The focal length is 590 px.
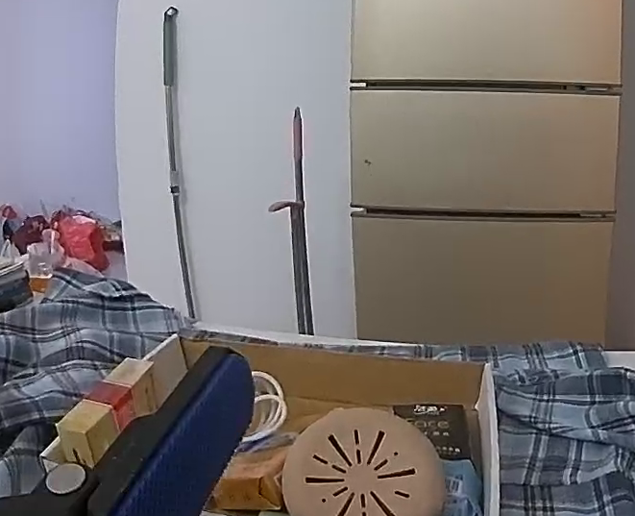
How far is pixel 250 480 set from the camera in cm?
29.0

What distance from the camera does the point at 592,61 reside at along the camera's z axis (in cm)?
94.6

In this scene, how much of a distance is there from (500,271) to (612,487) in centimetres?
84.3

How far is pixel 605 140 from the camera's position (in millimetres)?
977

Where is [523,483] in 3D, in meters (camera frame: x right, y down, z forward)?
(0.114, 0.138, 0.321)

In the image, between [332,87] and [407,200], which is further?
[332,87]

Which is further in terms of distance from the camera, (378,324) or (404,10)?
(378,324)

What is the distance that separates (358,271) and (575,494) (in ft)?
2.96

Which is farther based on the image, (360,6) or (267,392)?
(360,6)

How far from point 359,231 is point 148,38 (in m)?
1.05

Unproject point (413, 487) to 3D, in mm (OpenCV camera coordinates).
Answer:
(40, 111, 269)

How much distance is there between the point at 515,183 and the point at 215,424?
1035mm

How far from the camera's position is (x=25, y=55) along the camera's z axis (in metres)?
2.87

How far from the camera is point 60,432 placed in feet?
0.97

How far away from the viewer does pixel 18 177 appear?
296.8cm

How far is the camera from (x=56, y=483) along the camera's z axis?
0.08 m

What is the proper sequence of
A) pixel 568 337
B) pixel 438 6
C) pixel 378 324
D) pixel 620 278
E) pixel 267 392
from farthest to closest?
pixel 620 278 → pixel 378 324 → pixel 568 337 → pixel 438 6 → pixel 267 392

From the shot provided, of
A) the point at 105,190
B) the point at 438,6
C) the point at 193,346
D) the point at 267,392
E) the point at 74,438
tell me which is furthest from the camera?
the point at 105,190

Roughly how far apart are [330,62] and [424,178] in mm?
649

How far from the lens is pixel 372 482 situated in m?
0.28

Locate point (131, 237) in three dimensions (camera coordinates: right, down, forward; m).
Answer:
(-0.639, -0.052, 1.939)

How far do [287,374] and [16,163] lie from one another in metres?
3.07

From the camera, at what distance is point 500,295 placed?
111.4 centimetres
